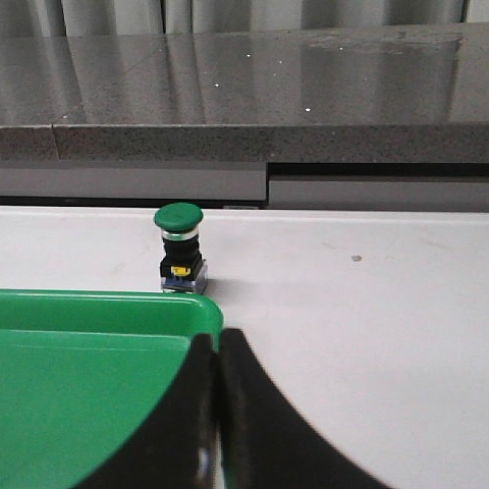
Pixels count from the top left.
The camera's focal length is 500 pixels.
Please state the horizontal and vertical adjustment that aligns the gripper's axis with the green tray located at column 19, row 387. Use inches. Move the gripper 5.3 in left and 5.8 in down.
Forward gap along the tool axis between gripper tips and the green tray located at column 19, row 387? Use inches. 7.2 in forward.
